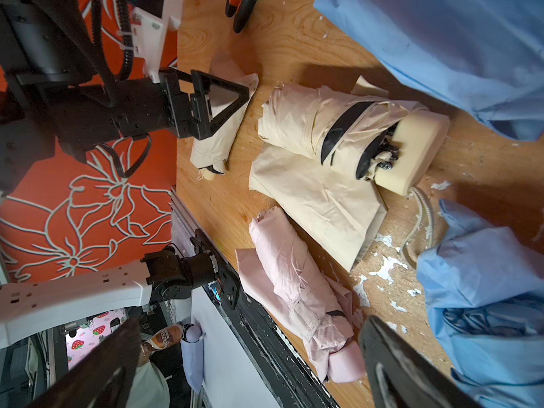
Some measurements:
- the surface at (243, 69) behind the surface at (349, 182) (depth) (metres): 0.12
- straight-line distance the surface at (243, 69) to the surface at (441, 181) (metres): 0.29
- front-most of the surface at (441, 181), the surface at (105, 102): surface at (441, 181)
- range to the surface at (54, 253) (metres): 0.56
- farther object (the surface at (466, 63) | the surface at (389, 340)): surface at (466, 63)
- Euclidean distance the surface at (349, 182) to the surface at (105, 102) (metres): 0.25
